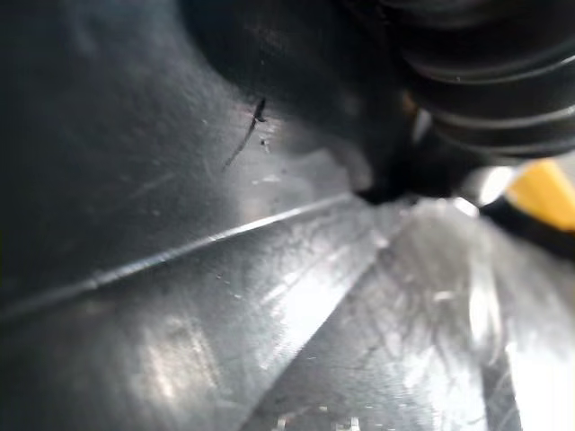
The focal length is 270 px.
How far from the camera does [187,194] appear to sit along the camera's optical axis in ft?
0.201

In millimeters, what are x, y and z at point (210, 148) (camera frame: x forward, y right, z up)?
(60, -19, 16)

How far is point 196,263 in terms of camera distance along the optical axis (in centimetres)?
6.5

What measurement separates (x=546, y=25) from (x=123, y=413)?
0.340ft

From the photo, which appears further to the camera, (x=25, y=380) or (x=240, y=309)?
(x=240, y=309)

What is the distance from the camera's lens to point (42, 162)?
41mm

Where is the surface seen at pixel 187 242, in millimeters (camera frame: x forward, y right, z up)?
(65, -26, -5)

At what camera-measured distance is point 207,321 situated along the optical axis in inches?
2.28

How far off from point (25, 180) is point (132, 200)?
0.051ft

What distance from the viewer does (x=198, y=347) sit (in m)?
0.054

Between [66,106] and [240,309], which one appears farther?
[240,309]

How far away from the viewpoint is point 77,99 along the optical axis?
0.041m

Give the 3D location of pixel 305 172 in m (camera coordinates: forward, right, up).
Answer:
(0.082, 0.003, 0.015)

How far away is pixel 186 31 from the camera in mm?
46

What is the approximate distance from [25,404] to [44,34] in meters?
0.052

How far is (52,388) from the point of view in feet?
0.131

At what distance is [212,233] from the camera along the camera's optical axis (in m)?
0.070
